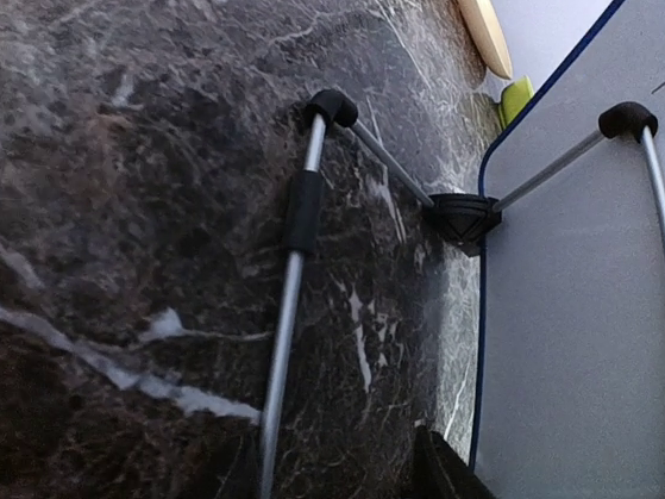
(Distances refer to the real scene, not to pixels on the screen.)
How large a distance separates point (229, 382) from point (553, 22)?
87.3 cm

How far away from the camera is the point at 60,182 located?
69 millimetres

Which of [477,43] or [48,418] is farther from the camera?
[477,43]

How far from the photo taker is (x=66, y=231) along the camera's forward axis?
2.74 inches

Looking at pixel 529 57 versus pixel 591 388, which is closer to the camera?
pixel 591 388

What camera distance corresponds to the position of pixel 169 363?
0.086 meters

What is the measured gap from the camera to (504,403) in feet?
0.564

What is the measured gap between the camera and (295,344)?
122 millimetres

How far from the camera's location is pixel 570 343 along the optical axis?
5.58 inches

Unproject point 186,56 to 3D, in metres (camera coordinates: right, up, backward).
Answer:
(-0.040, 0.053, -0.098)

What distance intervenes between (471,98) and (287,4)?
0.934 feet

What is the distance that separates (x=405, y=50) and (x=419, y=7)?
0.089 metres

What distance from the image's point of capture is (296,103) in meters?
0.138

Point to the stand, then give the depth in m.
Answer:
[282,343], 0.112 m

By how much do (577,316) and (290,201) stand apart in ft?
0.389

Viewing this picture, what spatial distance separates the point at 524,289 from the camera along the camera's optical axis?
17.5 centimetres

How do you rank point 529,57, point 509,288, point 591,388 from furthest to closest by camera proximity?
point 529,57 > point 509,288 > point 591,388

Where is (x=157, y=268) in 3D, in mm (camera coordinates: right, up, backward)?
(-40, -4, -87)
